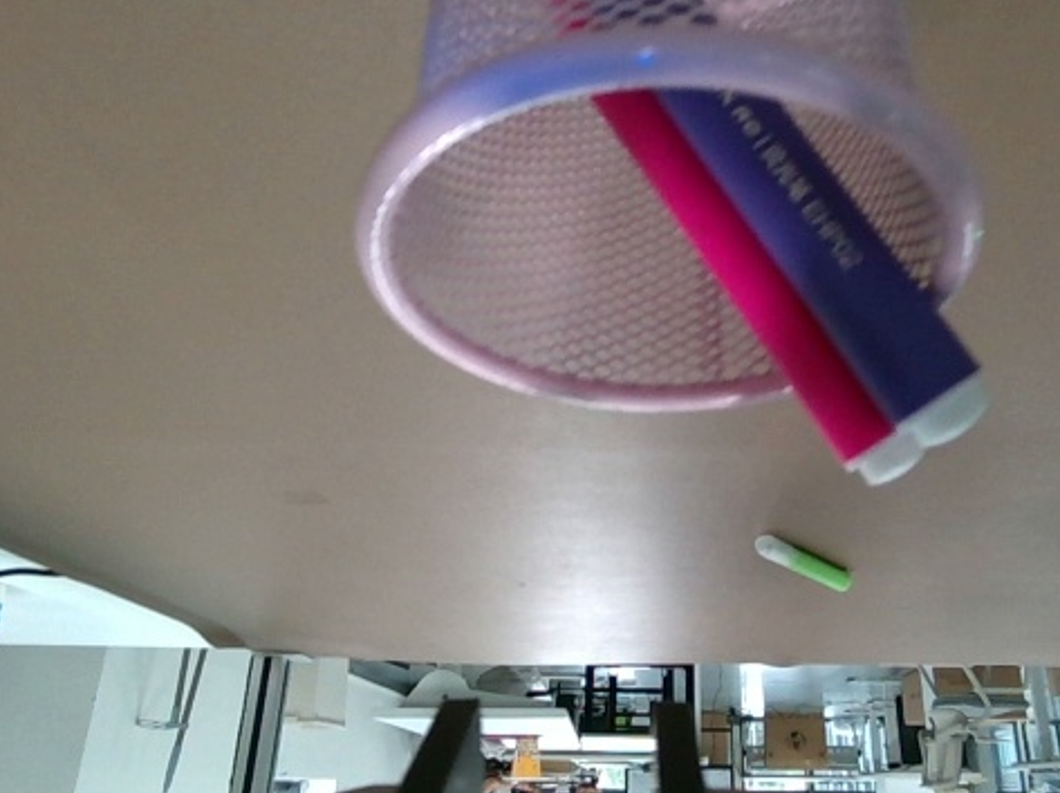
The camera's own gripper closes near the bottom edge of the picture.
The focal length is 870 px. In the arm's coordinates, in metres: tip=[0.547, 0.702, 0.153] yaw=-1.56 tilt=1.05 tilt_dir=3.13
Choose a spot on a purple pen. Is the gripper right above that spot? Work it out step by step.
Purple pen: pixel (825, 236)
Spot straight below the gripper: (598, 110)
Gap right in the picture ≈ 0.039 m
Gap up in the picture ≈ 0.068 m (measured parallel to the ground, though from here the point appears below the landing spot)
Picture right, in the arm's axes = (cos(yaw), sin(yaw)) = (cos(-1.56), sin(-1.56)) = (0.011, -1.000)
Picture up, in the arm's axes = (-sin(yaw), cos(yaw)) = (1.000, 0.011)
Move = gap right × picture right + gap up × picture up = 0.039 × (0.011, -1.000) + 0.068 × (1.000, 0.011) = (0.068, -0.038) m
Goal = tip + move = (0.547, 0.702) + (0.068, -0.038) = (0.615, 0.664) m
Distance to move = √(0.068² + (-0.038)²) = 0.078 m
Lined up (within 0.02 m)? 0.078 ≥ 0.02, so no
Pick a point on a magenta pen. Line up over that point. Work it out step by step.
Magenta pen: pixel (733, 281)
Spot straight below the gripper: (598, 110)
Gap right in the picture ≈ 0.027 m
Gap up in the picture ≈ 0.058 m (measured parallel to the ground, though from here the point appears below the landing spot)
Picture right, in the arm's axes = (cos(yaw), sin(yaw)) = (cos(-1.56), sin(-1.56)) = (0.011, -1.000)
Picture up, in the arm's axes = (-sin(yaw), cos(yaw)) = (1.000, 0.011)
Move = gap right × picture right + gap up × picture up = 0.027 × (0.011, -1.000) + 0.058 × (1.000, 0.011) = (0.058, -0.026) m
Goal = tip + move = (0.547, 0.702) + (0.058, -0.026) = (0.605, 0.676) m
Distance to move = √(0.058² + (-0.026)²) = 0.064 m
Lined up before moving (within 0.02 m)? 0.064 ≥ 0.02, so no
